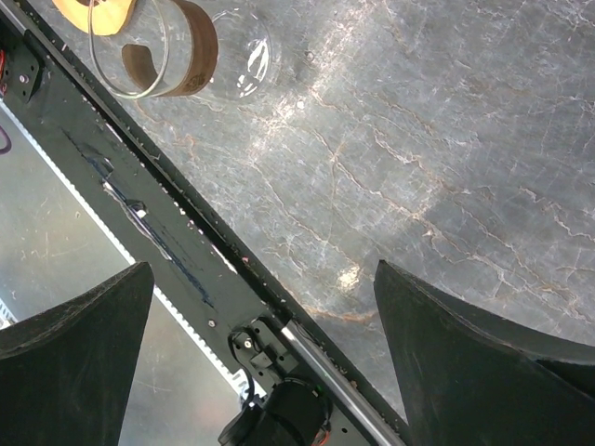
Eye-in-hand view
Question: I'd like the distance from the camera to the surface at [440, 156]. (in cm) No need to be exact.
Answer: 33cm

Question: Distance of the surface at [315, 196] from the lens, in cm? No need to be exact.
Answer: 38cm

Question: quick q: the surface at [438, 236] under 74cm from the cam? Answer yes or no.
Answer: yes

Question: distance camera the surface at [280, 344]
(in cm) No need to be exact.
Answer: 44cm

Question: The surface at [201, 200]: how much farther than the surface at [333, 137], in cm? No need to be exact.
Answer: 9cm

